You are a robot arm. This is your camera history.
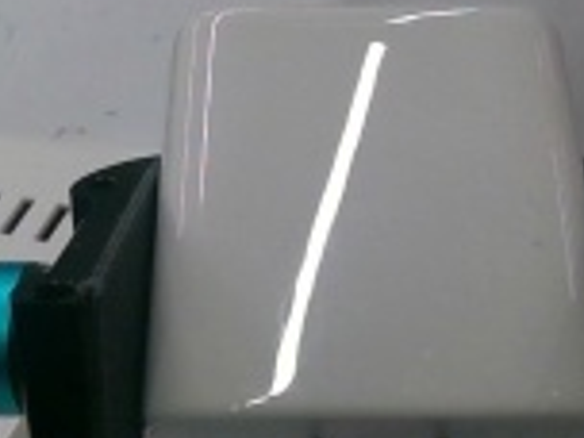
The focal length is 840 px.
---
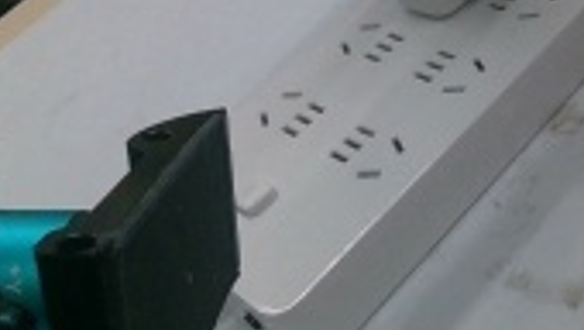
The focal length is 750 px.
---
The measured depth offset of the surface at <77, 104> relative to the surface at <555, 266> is 16.4 centimeters.
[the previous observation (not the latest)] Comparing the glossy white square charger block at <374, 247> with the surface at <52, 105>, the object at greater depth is the surface at <52, 105>.
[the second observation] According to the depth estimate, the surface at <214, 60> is 36.2 centimeters from the camera.
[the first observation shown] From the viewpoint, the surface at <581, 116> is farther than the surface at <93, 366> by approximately 16.1 centimeters.
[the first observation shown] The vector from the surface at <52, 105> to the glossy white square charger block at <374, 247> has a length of 26.2 centimeters.
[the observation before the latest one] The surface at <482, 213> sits 8.8 centimeters from the camera.
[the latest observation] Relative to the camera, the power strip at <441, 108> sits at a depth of 23.8 centimeters.
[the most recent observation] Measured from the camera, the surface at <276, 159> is 24.9 centimeters away.
